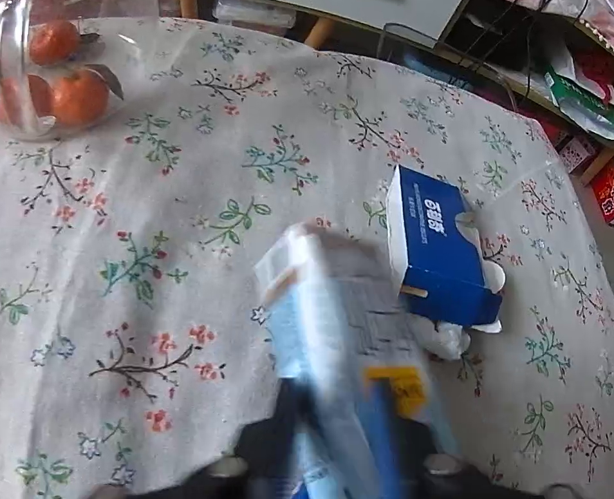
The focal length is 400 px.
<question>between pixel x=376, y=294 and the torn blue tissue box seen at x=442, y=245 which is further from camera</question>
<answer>The torn blue tissue box seen at x=442, y=245</answer>
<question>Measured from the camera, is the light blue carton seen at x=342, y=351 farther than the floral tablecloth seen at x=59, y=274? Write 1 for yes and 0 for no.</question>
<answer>0</answer>
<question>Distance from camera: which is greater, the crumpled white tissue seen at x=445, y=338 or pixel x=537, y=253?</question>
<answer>Pixel x=537, y=253</answer>
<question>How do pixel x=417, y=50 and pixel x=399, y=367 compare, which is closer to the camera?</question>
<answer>Pixel x=399, y=367</answer>
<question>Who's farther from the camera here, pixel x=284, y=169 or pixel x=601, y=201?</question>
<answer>Pixel x=601, y=201</answer>
